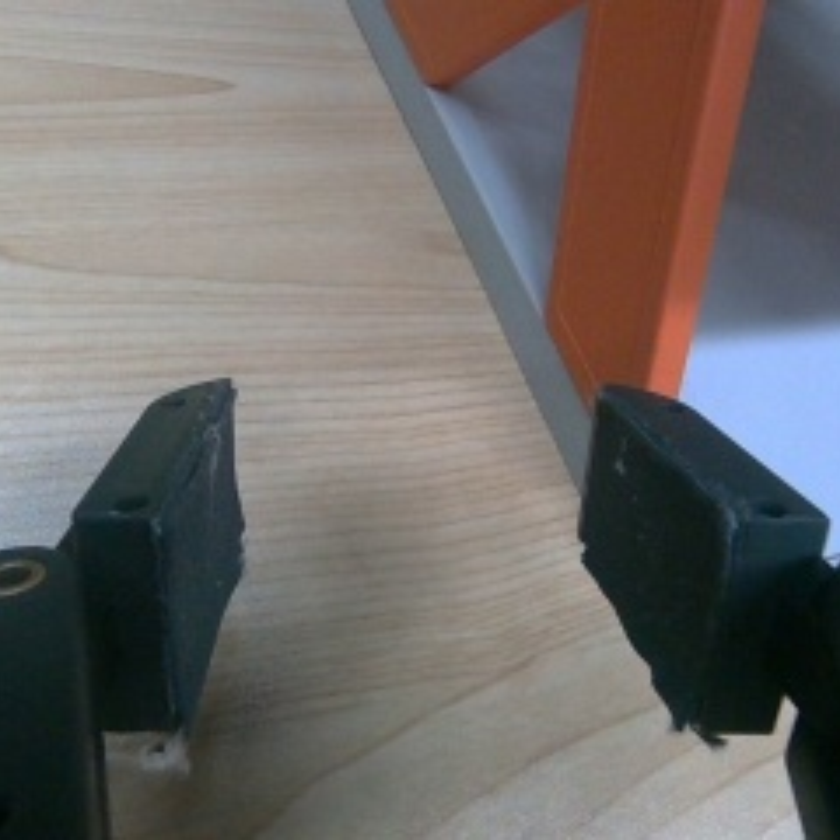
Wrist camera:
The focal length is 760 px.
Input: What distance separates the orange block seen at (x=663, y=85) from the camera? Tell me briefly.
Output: Estimated at 4.5 in.
